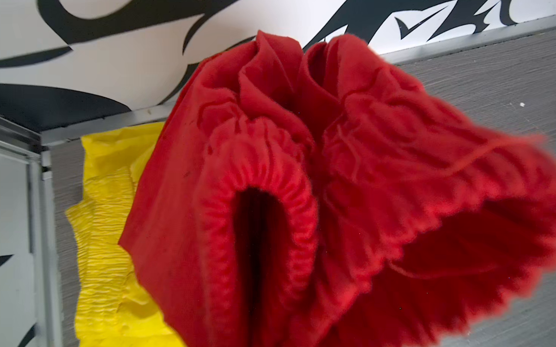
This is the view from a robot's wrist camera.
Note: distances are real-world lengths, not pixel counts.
What's the length of the vector from the point at <41, 234> to the point at <84, 79>? Answer in a sentence.
As the crow flies, the point at <41, 234> to the point at <84, 79> is 23.2 cm.

What's the length of the vector from the point at <63, 261> to the point at <518, 106>? Answer in a sentence.
As the crow flies, the point at <63, 261> to the point at <518, 106> is 70.2 cm.

What's the length of the vector from the point at <21, 16> to the point at <172, 39>? Answer in a sentence.
As the crow flies, the point at <21, 16> to the point at <172, 39> is 12.9 cm.

How far from the camera would you say the point at <172, 39> is? Answer in a sentence.
The depth at the point at <172, 39> is 27.5 cm.

Depth-wise, the point at <21, 16> or the point at <68, 312>: which comes first? Answer in a sentence.
Weighing the point at <21, 16> against the point at <68, 312> for camera distance, the nearer is the point at <21, 16>.

How far into the scene is the point at <63, 261>, counting from the camera? Answer in a sentence.
The distance from the camera to the point at <63, 261> is 30.7 cm.

What's the camera depth reading for the point at <518, 106>? Answer in a sentence.
The camera is separated from the point at <518, 106> by 43.2 cm.

Is the point at <41, 234> farther from the camera than the point at <84, 79>, or is it the other way around? Answer in a sentence.
Of the point at <41, 234> and the point at <84, 79>, the more distant from the viewpoint is the point at <41, 234>.

